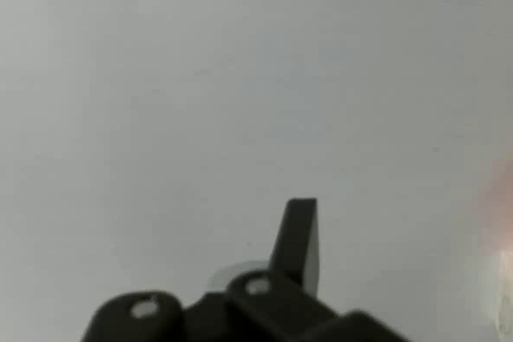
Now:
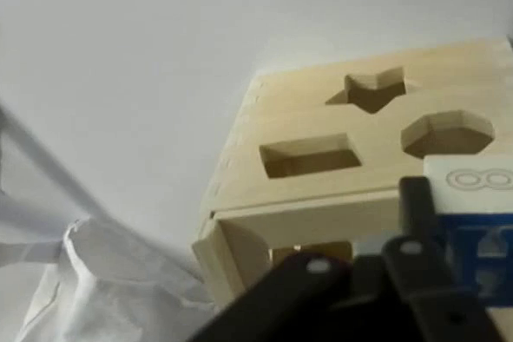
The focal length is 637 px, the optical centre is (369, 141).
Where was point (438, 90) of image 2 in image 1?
out of view
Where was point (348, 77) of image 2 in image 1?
out of view
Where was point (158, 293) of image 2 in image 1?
out of view
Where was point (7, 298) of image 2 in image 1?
out of view
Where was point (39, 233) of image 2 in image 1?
out of view
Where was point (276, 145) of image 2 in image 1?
out of view
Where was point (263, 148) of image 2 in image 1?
out of view
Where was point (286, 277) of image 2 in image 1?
on the gripper
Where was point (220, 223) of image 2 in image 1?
out of view
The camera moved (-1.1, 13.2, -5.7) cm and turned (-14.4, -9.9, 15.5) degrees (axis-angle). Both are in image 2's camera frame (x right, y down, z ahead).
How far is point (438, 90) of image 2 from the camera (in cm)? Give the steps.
In image 1: out of view, so can't triangulate
Depth: about 30.0 cm
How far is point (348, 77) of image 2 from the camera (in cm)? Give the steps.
In image 1: out of view, so can't triangulate
Depth: about 33.3 cm
